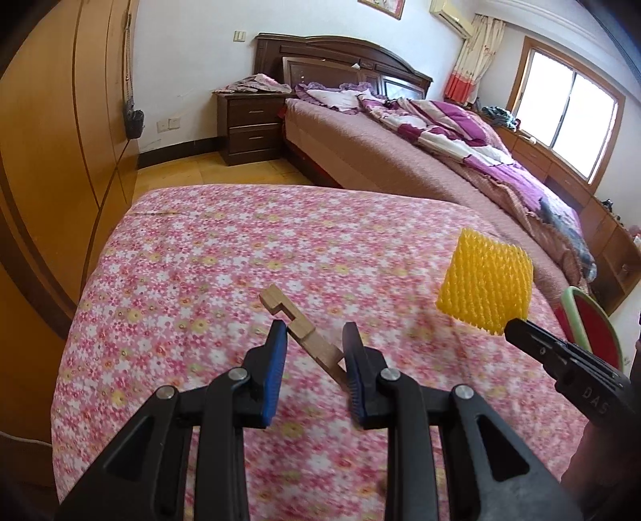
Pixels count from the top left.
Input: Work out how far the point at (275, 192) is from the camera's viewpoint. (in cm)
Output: 29.9cm or so.
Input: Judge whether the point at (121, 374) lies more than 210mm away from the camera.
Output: No
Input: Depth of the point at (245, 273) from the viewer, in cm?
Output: Close to 20.5cm.
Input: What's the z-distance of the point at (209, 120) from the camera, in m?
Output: Looks like 1.492m.
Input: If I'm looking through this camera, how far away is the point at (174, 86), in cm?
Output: It's 115.2cm away.
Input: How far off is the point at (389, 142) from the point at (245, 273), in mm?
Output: ~1042mm
